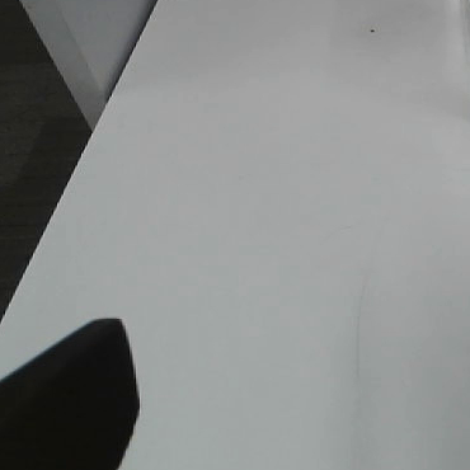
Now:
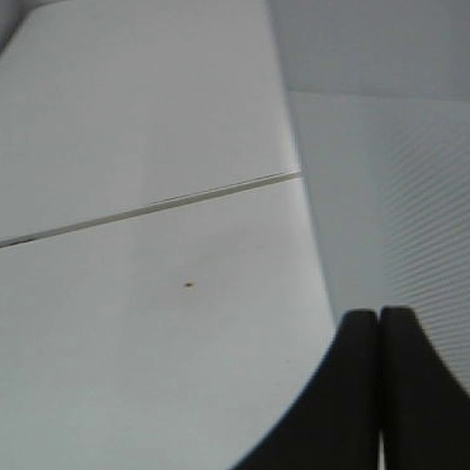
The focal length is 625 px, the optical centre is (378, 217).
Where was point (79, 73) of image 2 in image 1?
out of view
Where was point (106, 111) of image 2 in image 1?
out of view
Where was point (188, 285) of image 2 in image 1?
[372, 31]
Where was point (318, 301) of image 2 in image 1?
[457, 56]
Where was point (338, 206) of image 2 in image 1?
out of view
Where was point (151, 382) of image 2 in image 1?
[346, 79]
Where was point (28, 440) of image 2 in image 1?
[272, 94]
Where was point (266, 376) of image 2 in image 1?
[417, 89]
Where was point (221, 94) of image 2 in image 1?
out of view
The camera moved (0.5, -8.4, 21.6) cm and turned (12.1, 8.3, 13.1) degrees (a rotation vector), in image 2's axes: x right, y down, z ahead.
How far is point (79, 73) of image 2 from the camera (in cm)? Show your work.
Same point in image 1: out of view, so can't triangulate
Depth by eye ≈ 77.1 cm
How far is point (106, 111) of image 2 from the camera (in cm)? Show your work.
Same point in image 1: out of view, so can't triangulate
Depth by eye ≈ 67.8 cm
